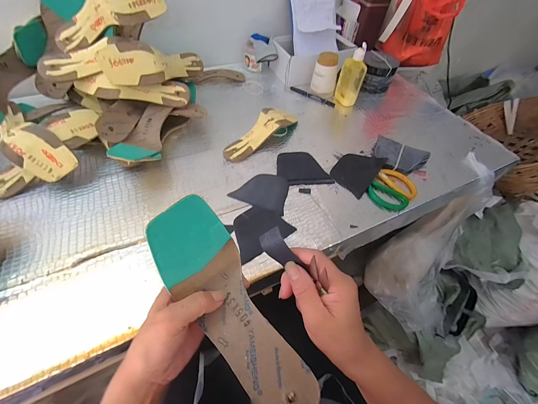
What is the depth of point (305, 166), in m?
0.542
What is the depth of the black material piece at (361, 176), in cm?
54.2
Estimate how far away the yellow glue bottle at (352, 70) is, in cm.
66.9
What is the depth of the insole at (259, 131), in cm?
59.0
